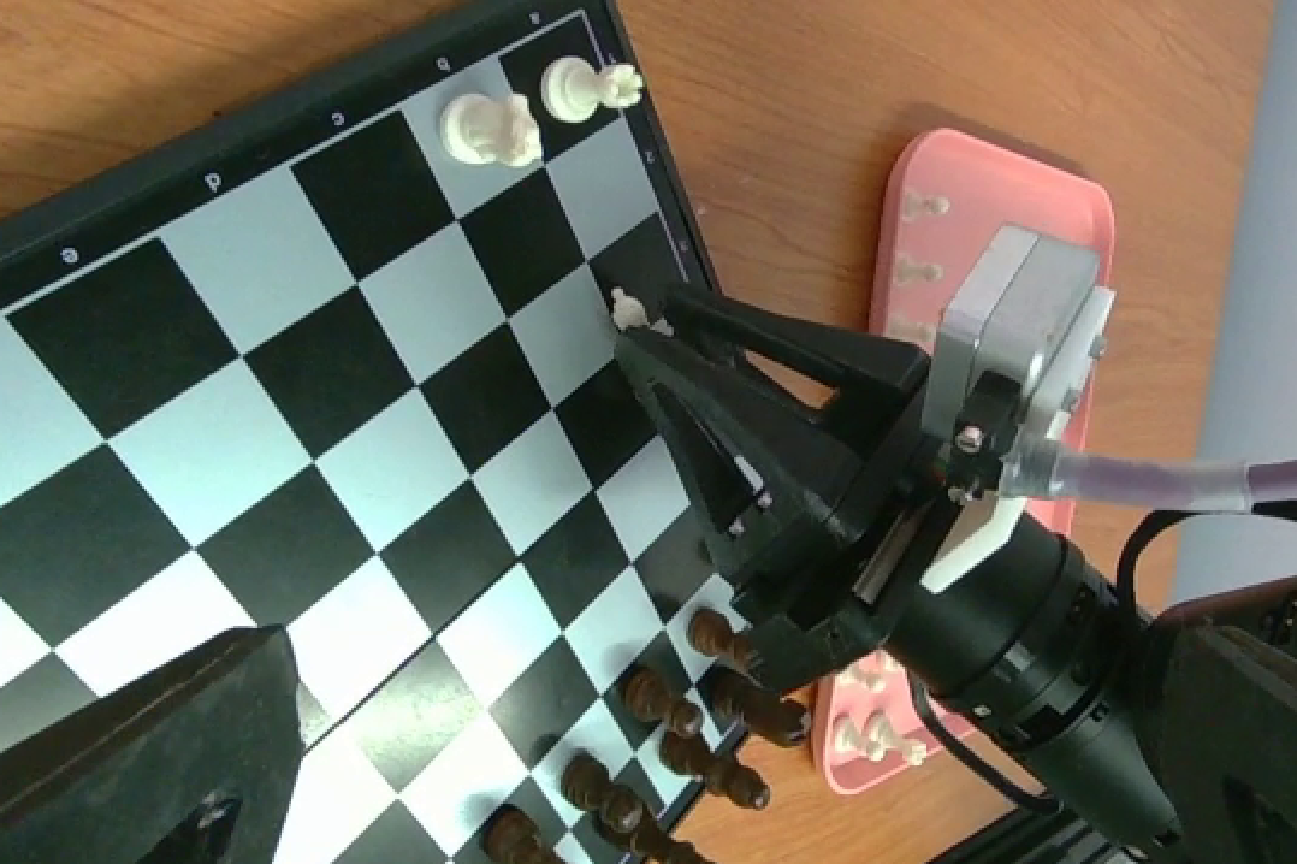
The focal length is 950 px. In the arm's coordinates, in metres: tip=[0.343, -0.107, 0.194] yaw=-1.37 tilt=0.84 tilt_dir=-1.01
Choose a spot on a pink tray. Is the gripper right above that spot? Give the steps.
Pink tray: pixel (1014, 186)
Where the gripper would land: (198, 415)
Gap right in the picture ≈ 0.389 m
Gap up in the picture ≈ 0.048 m
Picture right, in the arm's axes = (cos(yaw), sin(yaw)) = (cos(-1.37), sin(-1.37)) = (0.199, -0.980)
Picture up, in the arm's axes = (-sin(yaw), cos(yaw)) = (0.980, 0.199)
Move = gap right × picture right + gap up × picture up = 0.389 × (0.199, -0.980) + 0.048 × (0.980, 0.199) = (0.124, -0.372) m
New position = tip + move = (0.343, -0.107) + (0.124, -0.372) = (0.467, -0.479) m
Length of the move = √(0.124² + (-0.372)²) = 0.392 m
Lined up (within 0.02 m)? 0.392 ≥ 0.02, so no
